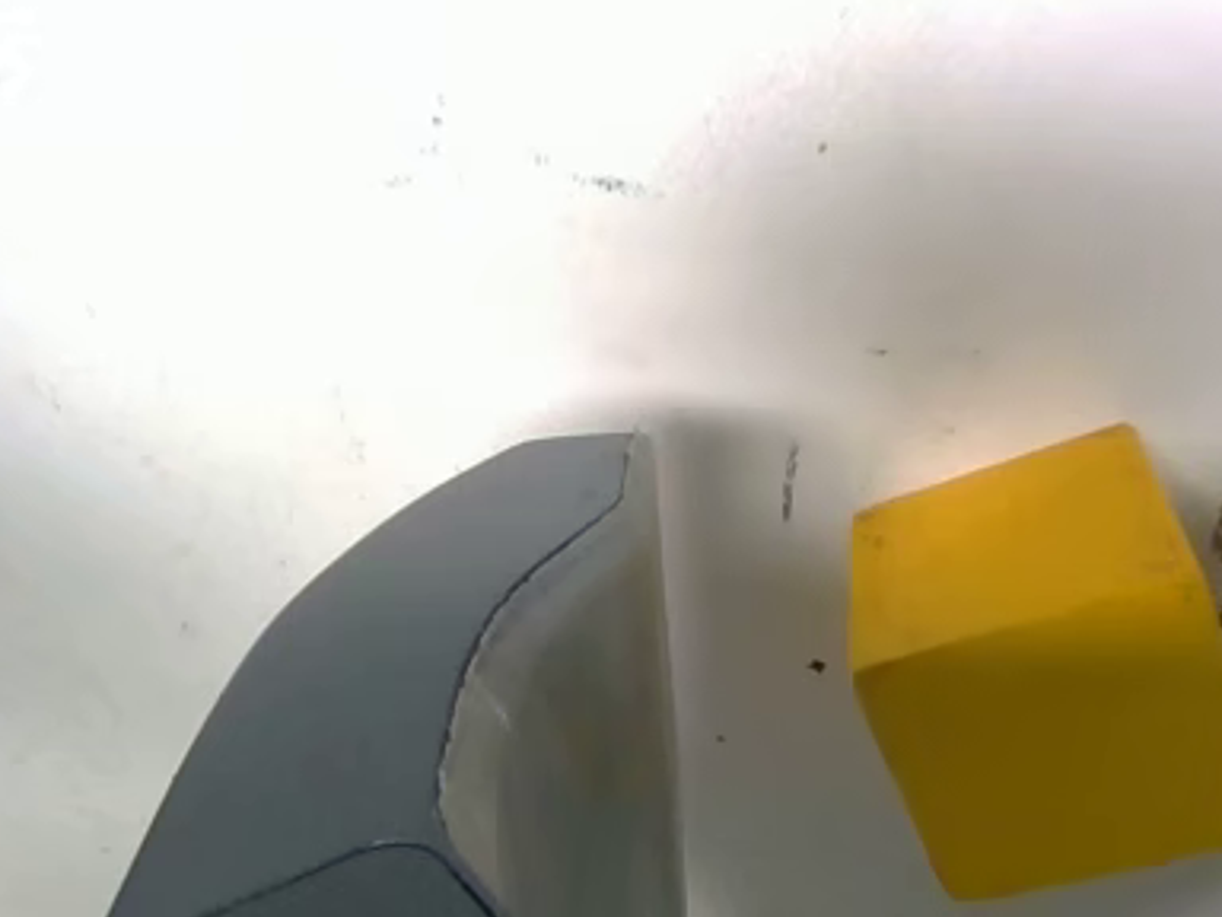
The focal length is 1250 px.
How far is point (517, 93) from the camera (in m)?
0.16
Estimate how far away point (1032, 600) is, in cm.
14.3
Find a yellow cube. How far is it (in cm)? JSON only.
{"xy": [1058, 660], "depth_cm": 14.2}
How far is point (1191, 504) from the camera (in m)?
0.17
